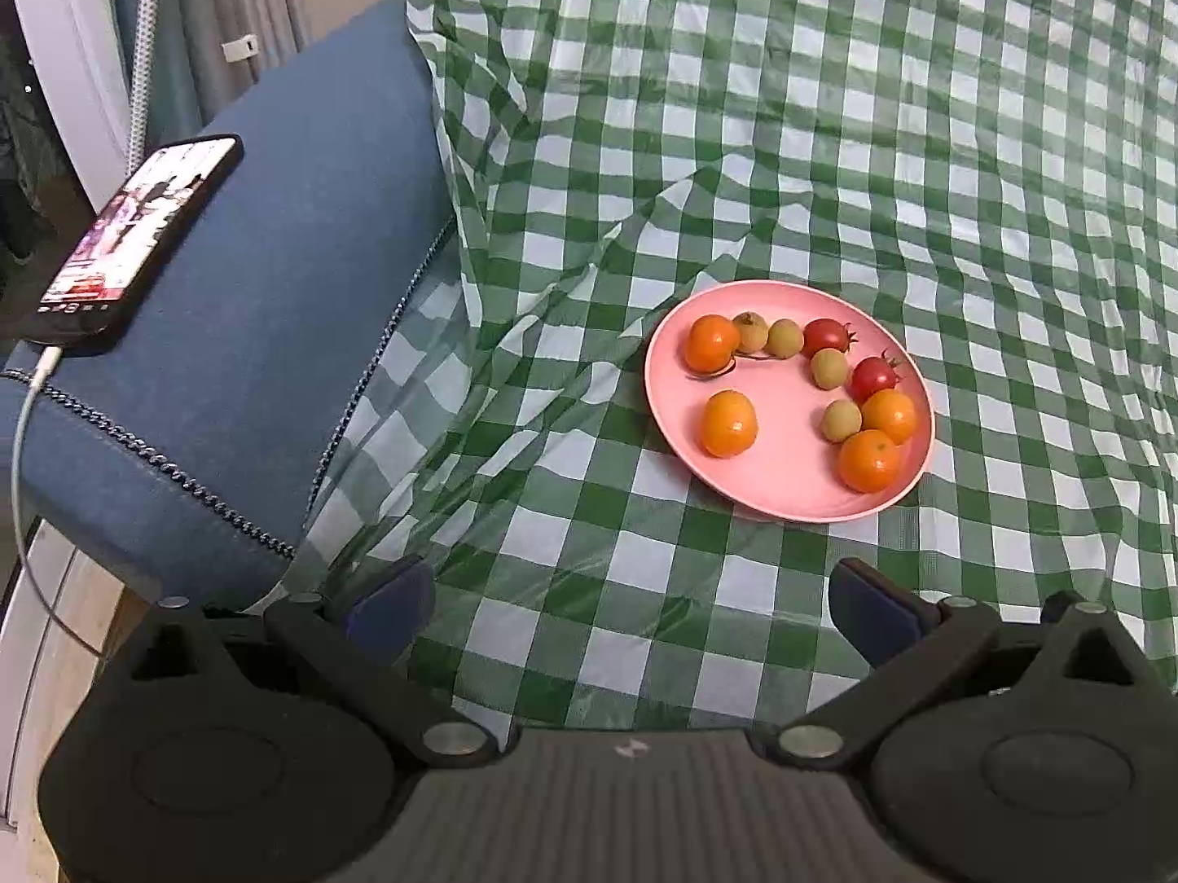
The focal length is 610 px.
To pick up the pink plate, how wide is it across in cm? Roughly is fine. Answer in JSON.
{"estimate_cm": 20}
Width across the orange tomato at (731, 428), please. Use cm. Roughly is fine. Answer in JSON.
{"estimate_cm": 3}
